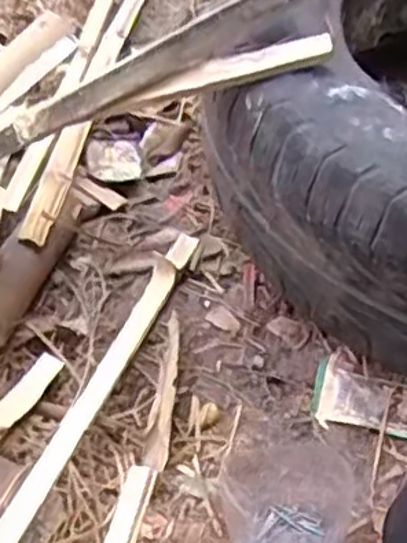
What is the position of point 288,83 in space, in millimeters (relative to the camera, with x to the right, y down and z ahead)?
(66, -142, 617)

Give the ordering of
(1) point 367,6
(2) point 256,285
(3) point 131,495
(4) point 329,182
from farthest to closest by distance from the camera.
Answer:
1. (1) point 367,6
2. (2) point 256,285
3. (3) point 131,495
4. (4) point 329,182

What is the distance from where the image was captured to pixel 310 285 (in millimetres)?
658

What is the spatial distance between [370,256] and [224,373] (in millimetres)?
197

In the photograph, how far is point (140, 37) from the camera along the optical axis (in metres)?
1.04

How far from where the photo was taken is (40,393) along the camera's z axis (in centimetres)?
69.8

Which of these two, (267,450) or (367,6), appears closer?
(267,450)

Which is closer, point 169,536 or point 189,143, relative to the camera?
point 169,536

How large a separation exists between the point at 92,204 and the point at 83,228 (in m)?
0.03

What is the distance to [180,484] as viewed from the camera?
0.65m

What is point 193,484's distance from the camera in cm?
64.7

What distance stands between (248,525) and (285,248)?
8.95 inches

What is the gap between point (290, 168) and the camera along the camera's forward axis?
61.0 centimetres

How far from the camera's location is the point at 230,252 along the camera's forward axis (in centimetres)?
80.9

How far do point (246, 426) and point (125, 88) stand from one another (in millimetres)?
296

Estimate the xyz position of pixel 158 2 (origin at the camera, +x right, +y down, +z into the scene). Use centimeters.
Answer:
(-5.5, -34.8, 108.1)

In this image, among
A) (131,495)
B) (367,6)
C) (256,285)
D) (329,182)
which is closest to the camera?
(329,182)

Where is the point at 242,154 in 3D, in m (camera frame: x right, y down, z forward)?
(0.033, -0.094, 0.660)

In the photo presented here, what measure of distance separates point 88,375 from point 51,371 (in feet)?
0.11

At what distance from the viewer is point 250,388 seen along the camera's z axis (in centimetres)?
69.8

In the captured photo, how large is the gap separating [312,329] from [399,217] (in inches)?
7.64

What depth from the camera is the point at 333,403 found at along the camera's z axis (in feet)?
2.23
